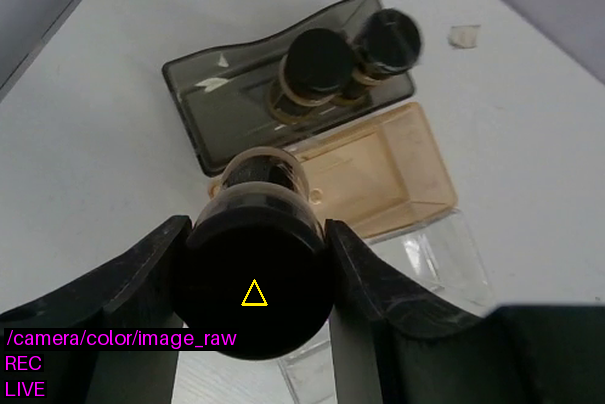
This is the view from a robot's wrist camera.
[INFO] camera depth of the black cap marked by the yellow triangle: 11.7cm
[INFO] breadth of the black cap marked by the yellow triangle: 3.8cm
